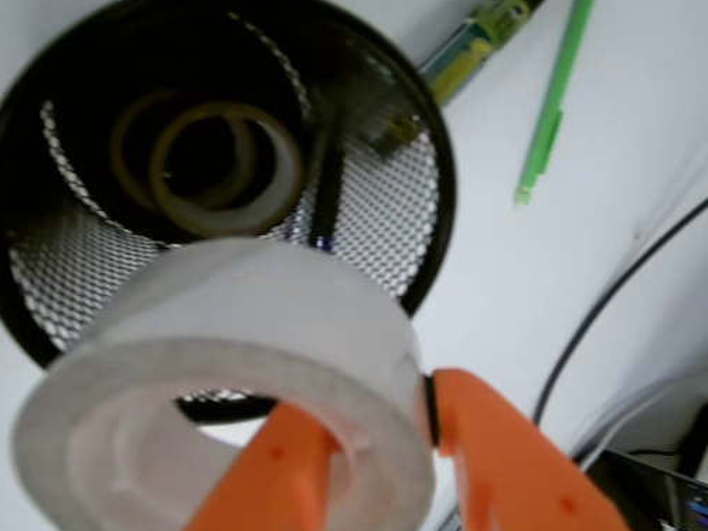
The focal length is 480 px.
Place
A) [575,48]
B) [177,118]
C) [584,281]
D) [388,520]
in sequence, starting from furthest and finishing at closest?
[584,281]
[575,48]
[177,118]
[388,520]

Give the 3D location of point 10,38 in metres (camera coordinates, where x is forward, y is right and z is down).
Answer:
(0.153, -0.101, -0.067)

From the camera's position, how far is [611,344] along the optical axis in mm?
390

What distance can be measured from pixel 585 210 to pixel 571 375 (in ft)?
0.508

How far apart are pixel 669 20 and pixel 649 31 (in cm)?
1.6

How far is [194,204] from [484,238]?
0.163 meters

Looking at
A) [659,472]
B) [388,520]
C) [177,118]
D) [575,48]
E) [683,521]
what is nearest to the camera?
[388,520]

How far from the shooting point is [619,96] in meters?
0.267

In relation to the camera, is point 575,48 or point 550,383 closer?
point 575,48

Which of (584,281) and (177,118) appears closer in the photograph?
(177,118)

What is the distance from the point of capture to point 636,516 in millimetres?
556

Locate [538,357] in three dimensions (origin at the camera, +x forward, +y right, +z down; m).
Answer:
(0.349, 0.138, 0.069)

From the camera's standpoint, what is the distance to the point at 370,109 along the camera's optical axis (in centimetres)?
19.4

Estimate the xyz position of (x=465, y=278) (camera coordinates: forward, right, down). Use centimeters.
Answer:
(28.0, 6.6, 0.8)

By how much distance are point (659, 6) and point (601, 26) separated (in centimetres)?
4.4

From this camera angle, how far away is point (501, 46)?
0.658ft

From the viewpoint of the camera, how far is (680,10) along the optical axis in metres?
0.258

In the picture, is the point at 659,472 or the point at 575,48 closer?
the point at 575,48

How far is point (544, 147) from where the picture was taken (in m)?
0.254

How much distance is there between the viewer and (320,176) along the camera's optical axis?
205mm

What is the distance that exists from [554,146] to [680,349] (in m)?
0.318

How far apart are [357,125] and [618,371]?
0.357 metres

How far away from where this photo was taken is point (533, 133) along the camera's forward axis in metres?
0.253
